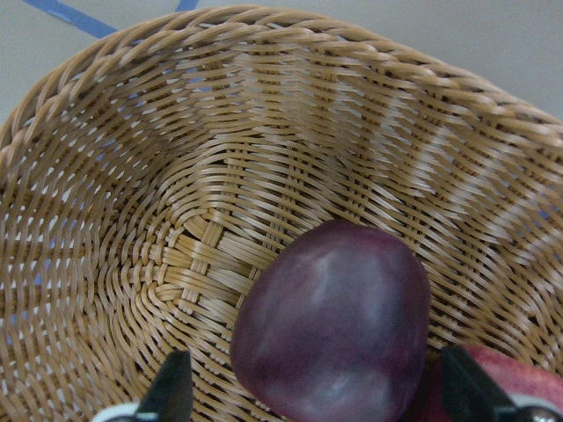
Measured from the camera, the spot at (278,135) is 22.0 cm away.
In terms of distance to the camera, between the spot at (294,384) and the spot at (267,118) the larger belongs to the spot at (267,118).
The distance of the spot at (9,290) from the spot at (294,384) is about 12.9 cm.
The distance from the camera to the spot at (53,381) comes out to 18.8 cm.
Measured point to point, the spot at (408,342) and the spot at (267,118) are 12.5 cm apart.
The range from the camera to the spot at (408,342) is 15.5 cm.
